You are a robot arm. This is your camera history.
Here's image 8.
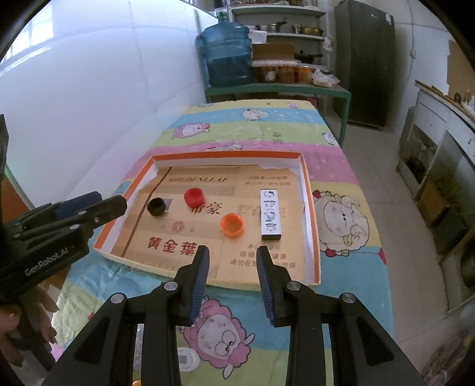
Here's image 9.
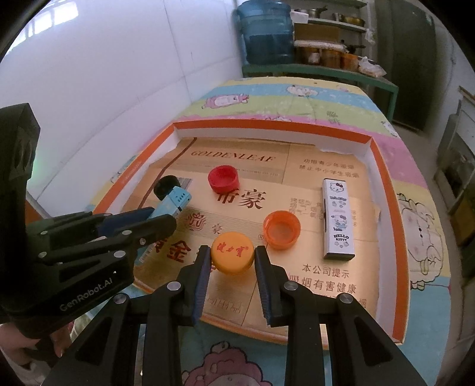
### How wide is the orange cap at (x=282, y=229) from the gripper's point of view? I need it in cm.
Approximately 2.9 centimeters.

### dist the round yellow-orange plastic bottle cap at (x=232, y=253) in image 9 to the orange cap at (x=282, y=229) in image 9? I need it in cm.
Approximately 5.0 centimeters.

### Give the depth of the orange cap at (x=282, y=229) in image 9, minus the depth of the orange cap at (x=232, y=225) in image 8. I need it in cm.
-9.8 centimeters.

